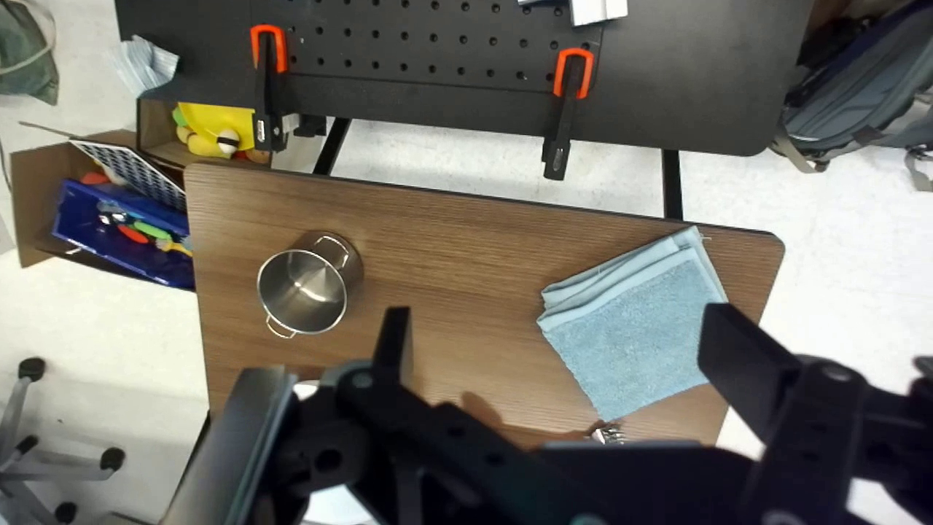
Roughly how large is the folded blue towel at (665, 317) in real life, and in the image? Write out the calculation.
Real size ≈ 17.4 cm
Edge pixels: (562, 360), (724, 294)
Size in the image = √((724 - 562)² + (360 - 294)²) = 175 px
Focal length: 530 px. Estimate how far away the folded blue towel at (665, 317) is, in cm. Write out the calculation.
Distance from the camera = focal length · real size / size in the image = 530 · 17.4 / 175 = 52.7 cm
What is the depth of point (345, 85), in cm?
50.0
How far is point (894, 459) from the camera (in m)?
0.113
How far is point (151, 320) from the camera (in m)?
1.567
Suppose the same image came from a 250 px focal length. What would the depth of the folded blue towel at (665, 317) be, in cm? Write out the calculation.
Distance from the camera = focal length · real size / size in the image = 250 · 17.4 / 175 = 24.9 cm
